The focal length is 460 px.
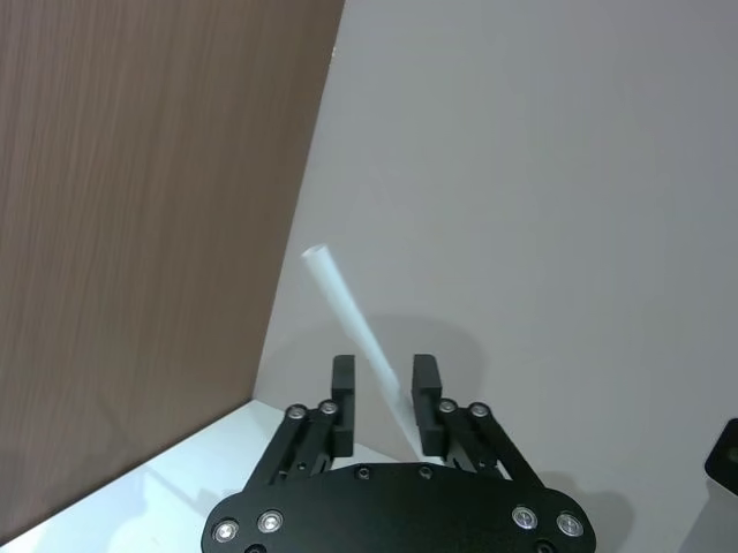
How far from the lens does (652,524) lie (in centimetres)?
64.0

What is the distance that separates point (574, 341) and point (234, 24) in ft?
1.95

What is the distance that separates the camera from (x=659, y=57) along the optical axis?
57.1 cm

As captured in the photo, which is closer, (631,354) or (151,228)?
(151,228)

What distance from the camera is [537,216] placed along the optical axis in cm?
63.9

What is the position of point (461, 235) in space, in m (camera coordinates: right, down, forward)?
(0.140, -0.065, 0.677)

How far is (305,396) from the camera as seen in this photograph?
793 mm

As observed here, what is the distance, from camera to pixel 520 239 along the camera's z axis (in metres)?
0.65

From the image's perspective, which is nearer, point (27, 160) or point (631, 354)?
point (27, 160)

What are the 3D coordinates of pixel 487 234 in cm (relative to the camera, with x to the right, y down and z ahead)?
(17.5, -6.6, 66.5)

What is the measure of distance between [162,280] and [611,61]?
2.058 feet

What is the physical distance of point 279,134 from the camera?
2.107 feet

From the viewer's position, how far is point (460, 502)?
0.11 m

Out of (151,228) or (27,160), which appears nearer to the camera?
(27,160)

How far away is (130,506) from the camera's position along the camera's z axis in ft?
1.64

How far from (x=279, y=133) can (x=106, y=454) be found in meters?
0.46

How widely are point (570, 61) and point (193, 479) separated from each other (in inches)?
29.01
